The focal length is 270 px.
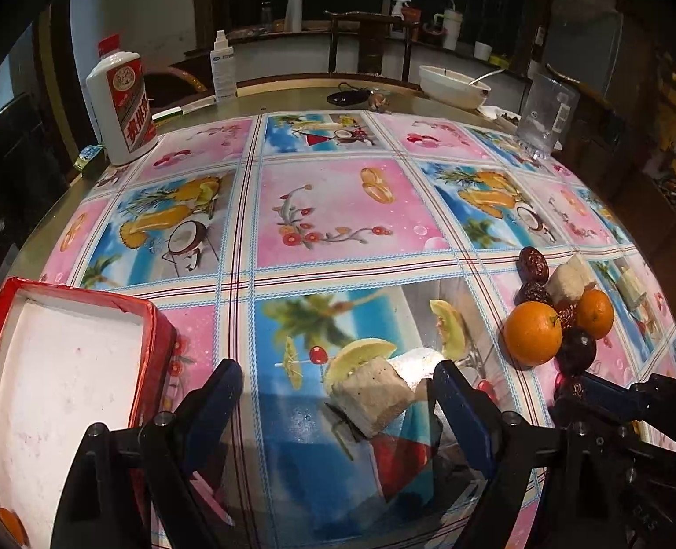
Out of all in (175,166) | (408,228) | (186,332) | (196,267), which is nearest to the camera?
(186,332)

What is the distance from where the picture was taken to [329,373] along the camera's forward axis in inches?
4.70

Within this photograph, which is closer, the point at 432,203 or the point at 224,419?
the point at 224,419

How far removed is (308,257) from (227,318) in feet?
0.195

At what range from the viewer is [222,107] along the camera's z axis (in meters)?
0.373

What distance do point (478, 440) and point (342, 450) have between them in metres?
0.059

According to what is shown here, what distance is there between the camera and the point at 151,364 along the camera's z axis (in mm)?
89

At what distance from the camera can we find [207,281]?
147 mm

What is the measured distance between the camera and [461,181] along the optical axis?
0.773 feet

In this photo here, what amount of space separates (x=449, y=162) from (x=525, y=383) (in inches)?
9.10

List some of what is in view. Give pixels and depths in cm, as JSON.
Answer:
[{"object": "pale sugarcane chunk", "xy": [371, 398], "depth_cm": 9.0}]

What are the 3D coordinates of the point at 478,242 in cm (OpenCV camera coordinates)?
(10.4, -2.5, 18.2)

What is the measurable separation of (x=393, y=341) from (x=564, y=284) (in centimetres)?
13.1

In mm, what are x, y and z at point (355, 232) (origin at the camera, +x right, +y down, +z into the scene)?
(12, -28, 178)

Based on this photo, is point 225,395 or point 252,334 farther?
point 252,334

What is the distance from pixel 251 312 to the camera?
13.7 cm

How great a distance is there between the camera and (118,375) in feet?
0.332

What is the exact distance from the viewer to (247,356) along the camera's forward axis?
122 millimetres
